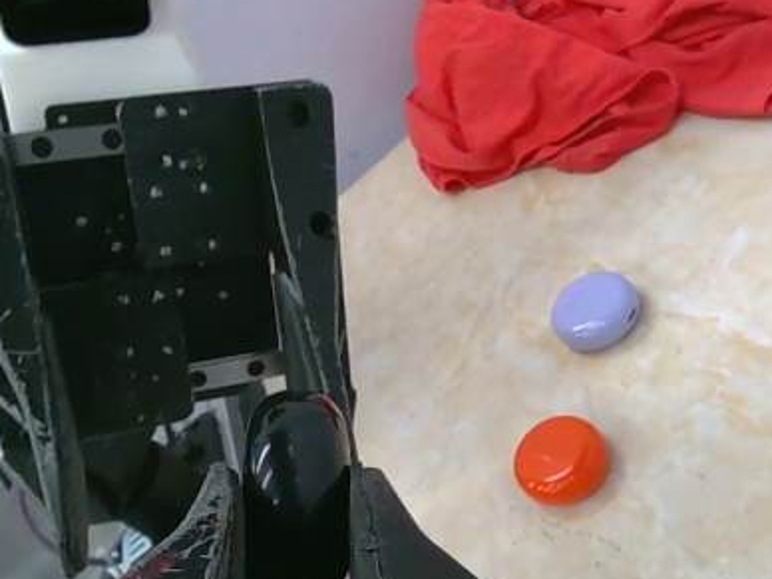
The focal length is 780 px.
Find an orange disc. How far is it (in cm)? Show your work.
Location: (562, 454)
Endpoints: (514, 460), (607, 460)
Size in pixels = 607 - 514 = 93 px
Real size ~ 4.7 cm
Distance = focal length * real size / size in pixels = 780 * 4.7 / 93 = 39.4 cm
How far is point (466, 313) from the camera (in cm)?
53.5
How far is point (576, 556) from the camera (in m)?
0.379
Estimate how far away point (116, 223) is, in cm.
22.8
